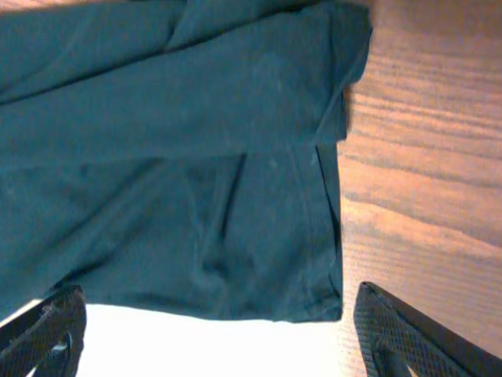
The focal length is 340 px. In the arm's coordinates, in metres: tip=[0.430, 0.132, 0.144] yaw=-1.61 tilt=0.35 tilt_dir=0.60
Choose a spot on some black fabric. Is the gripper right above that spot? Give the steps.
Black fabric: pixel (114, 132)
Going straight down, the gripper lands at: (263, 204)
Gap right in the image ≈ -0.114 m
Gap up in the image ≈ 0.051 m
Image right, in the arm's axes = (cos(yaw), sin(yaw)) = (cos(-1.61), sin(-1.61)) = (-0.039, -0.999)
Image up, in the arm's axes = (-sin(yaw), cos(yaw)) = (0.999, -0.039)
Move = gap right · image right + gap up · image up = -0.114 · (-0.039, -0.999) + 0.051 · (0.999, -0.039) = (0.055, 0.112) m
Goal = tip + move = (0.430, 0.132) + (0.055, 0.112) = (0.485, 0.244) m
Distance to move = √(0.055² + 0.112²) = 0.125 m
Lined up (within 0.02 m)? 0.125 ≥ 0.02, so no
